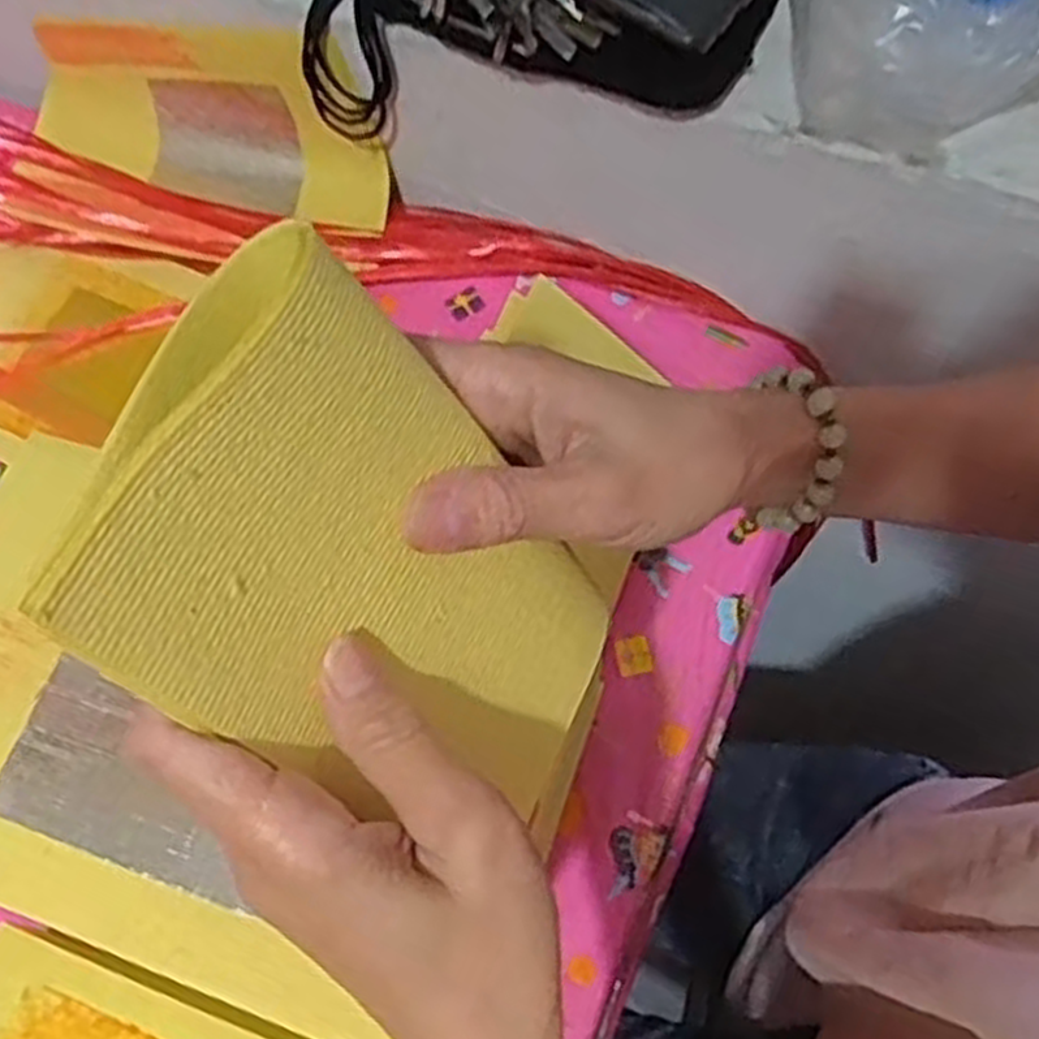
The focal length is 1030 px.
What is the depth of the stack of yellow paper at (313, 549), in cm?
27.7
